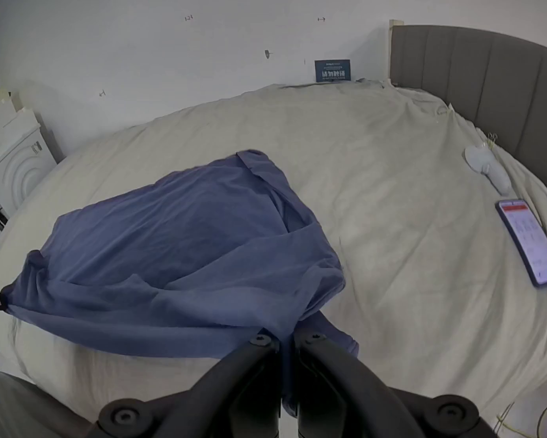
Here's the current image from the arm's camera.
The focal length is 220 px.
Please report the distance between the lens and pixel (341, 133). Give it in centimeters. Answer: 45.0 cm.
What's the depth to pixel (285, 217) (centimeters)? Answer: 26.2 cm.
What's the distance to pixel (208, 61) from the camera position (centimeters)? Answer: 90.7 cm.
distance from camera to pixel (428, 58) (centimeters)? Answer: 50.1 cm.
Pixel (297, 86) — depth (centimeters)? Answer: 90.4 cm.
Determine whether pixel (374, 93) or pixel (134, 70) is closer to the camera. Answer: Pixel (374, 93).
